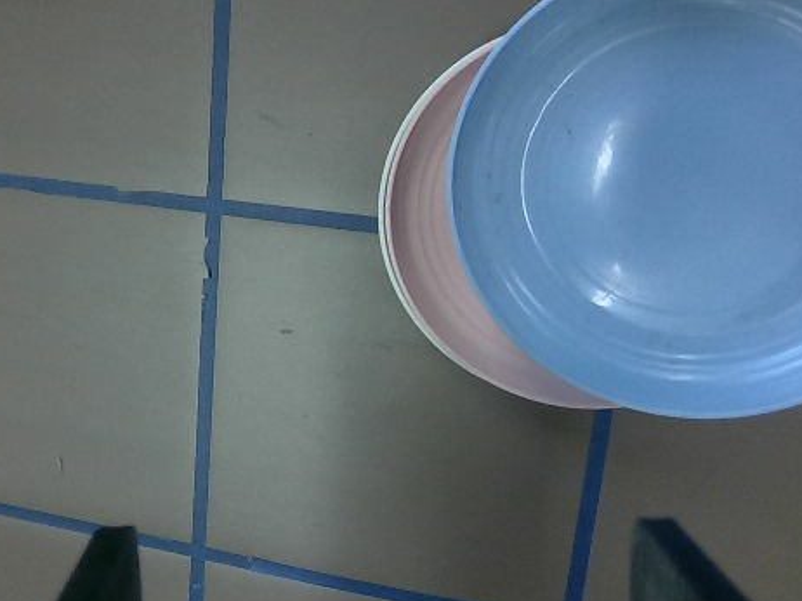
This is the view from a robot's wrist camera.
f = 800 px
Compute the x-y correction (gripper frame, no approach) needed to point the gripper at the blue plate at (657, 183).
(A) 154mm right, then 64mm up (B) 154mm right, then 64mm down (C) 154mm left, then 64mm down (D) 154mm left, then 64mm up

A

How far in the gripper's pointing direction does the pink plate at (438, 296) lie beyond the fingertips?
(A) 194mm (B) 447mm (C) 294mm

C

Which way is the pink plate at (438, 296) from the fingertips, left or right, and how far?
(A) 53mm right (B) 53mm left

A

